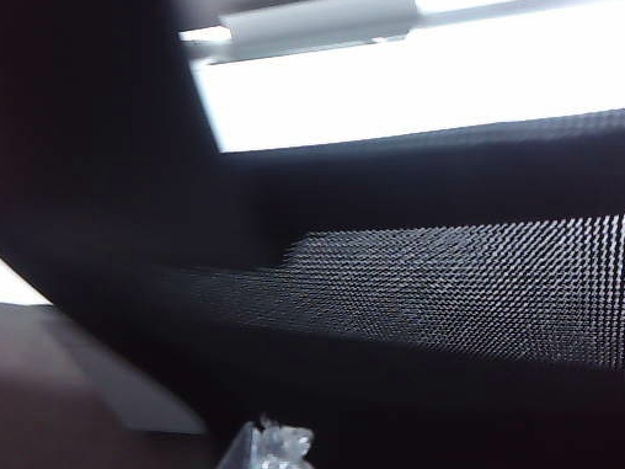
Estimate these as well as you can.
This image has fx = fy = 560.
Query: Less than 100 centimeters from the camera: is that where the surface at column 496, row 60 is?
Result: yep
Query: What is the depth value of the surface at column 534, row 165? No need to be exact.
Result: about 19 centimeters
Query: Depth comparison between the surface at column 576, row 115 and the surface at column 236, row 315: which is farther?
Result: the surface at column 236, row 315
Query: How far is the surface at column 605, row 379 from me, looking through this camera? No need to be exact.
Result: about 31 centimeters
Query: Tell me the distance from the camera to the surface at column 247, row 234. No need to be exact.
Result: about 22 centimeters
